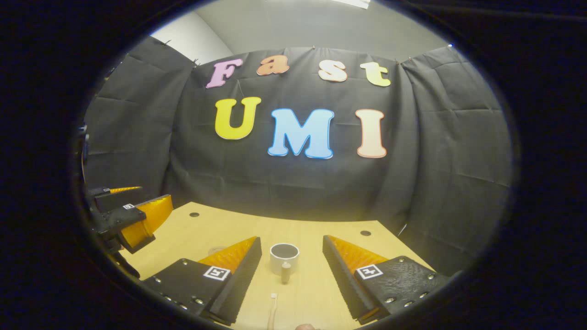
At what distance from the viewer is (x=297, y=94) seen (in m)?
0.66

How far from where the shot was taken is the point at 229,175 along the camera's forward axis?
74.8 cm

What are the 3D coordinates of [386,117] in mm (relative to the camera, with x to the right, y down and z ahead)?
(483, -305, 621)

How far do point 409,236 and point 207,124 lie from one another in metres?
1.40

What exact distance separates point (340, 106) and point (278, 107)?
1.028 feet

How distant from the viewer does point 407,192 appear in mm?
643

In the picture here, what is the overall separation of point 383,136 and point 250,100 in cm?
72.2

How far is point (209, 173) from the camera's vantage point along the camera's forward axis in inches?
30.00

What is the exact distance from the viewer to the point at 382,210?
0.67 metres

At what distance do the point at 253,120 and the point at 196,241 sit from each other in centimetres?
66.7

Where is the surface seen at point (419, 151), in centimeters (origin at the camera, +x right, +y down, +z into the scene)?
(68.9, -10.9, 59.2)

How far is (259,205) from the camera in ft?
2.44

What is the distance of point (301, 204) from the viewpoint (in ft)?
2.34

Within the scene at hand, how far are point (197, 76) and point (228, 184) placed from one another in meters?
0.97

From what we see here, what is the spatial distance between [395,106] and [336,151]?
47.6 centimetres

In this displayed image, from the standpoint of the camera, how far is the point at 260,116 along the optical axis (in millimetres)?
697

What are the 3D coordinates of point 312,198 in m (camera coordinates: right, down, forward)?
(0.088, 0.165, 0.705)

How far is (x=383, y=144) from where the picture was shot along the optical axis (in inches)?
25.16

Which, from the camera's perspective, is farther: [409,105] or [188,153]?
[188,153]
